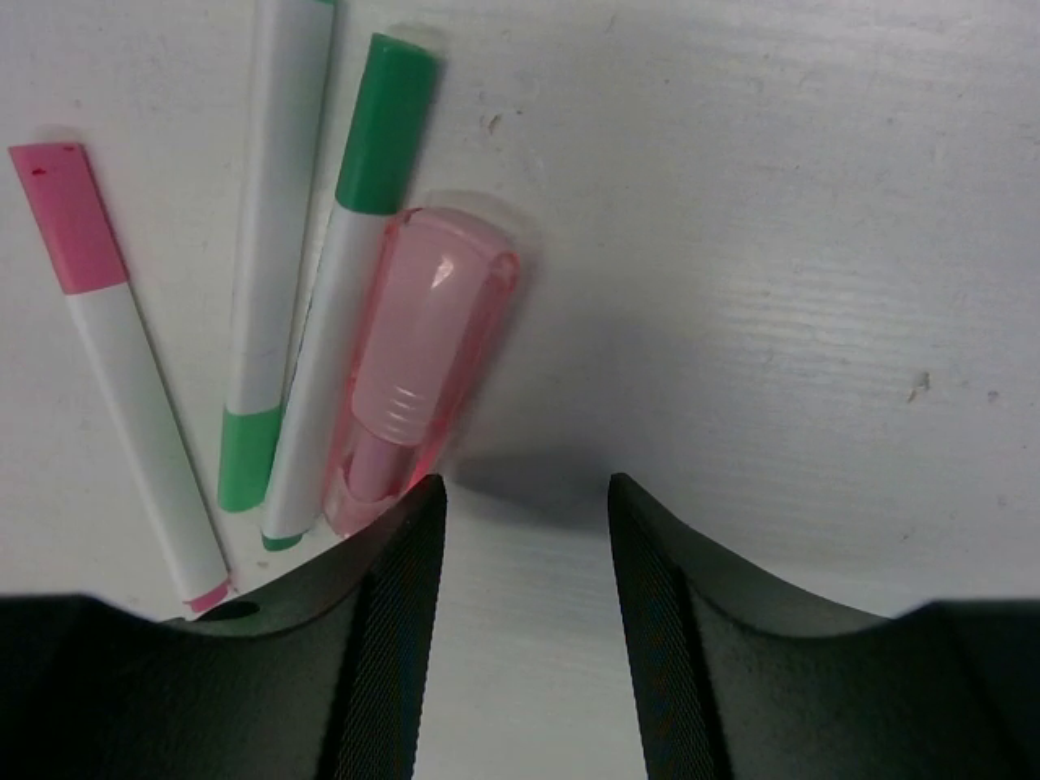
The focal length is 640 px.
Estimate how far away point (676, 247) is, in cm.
12.6
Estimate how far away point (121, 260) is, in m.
0.143
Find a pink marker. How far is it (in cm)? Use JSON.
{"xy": [446, 272], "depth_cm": 12.4}
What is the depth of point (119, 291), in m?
0.143
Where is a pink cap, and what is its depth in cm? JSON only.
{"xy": [56, 177], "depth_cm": 13.0}
